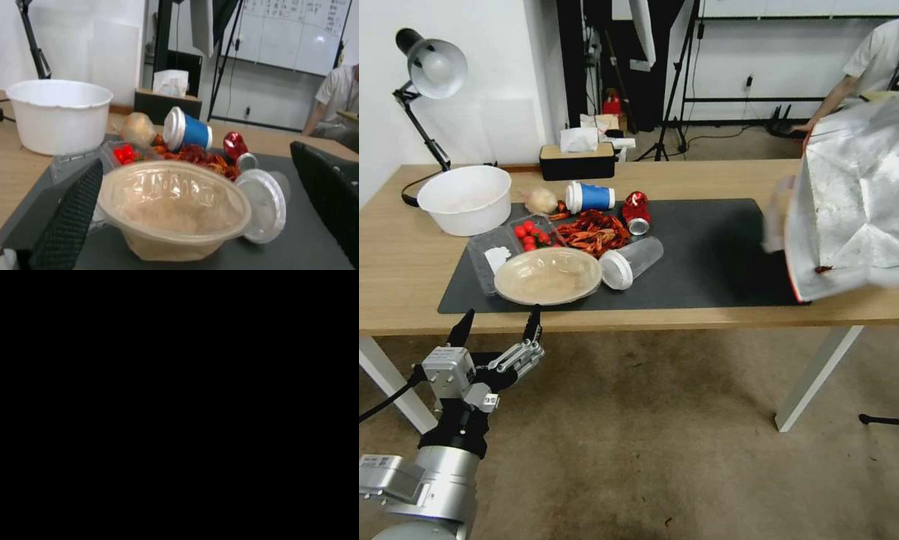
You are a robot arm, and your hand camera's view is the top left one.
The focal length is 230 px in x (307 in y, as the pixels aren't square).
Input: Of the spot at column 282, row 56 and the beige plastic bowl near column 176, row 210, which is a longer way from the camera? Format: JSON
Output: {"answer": "spot at column 282, row 56"}
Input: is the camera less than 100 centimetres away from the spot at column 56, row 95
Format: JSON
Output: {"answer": true}
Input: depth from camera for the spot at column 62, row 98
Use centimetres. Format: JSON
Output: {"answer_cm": 58}
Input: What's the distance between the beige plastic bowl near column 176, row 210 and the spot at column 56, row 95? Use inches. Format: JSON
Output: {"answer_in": 17}
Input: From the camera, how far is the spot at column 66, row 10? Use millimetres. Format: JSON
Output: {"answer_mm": 713}
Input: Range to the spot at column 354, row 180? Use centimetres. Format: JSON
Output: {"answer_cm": 9}
